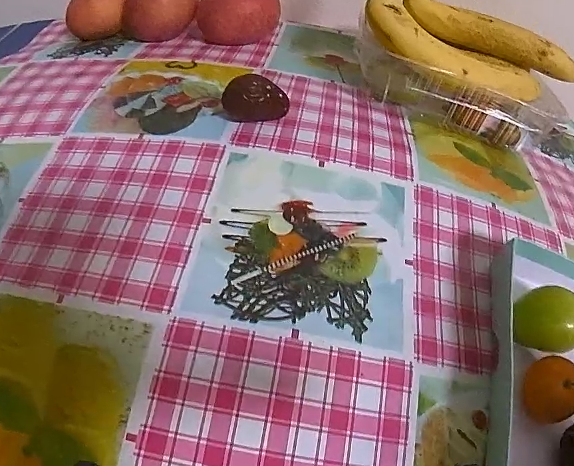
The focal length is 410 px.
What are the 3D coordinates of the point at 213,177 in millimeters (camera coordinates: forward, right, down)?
(245, -43, -35)

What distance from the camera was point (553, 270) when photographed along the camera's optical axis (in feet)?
0.718

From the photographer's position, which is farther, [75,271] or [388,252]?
[388,252]

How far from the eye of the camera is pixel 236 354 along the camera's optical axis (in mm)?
179

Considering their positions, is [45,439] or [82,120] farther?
[82,120]

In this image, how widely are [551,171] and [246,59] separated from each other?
29.1 cm

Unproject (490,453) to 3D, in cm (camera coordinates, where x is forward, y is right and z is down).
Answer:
(15.1, 9.6, 9.5)

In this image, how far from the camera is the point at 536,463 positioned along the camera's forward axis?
157 millimetres

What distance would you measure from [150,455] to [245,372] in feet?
0.186

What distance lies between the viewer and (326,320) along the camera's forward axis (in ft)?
0.643

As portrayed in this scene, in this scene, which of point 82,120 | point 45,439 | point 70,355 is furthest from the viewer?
point 82,120

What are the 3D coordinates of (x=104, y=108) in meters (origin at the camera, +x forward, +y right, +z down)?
(0.280, -0.134, -0.102)

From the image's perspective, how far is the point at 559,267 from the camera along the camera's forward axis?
0.216 metres

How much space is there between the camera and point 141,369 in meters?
0.169

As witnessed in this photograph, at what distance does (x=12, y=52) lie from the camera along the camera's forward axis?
367 mm

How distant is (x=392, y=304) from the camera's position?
207 millimetres

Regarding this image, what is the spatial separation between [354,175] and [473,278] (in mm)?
97

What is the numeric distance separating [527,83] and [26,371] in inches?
15.92

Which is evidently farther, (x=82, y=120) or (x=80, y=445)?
(x=82, y=120)

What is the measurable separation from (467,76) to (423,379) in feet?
0.748

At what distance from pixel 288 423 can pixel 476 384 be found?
101 millimetres

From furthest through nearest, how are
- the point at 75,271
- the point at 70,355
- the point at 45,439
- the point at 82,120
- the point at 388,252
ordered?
the point at 82,120 > the point at 388,252 > the point at 75,271 > the point at 70,355 > the point at 45,439

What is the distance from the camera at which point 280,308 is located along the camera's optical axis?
197mm
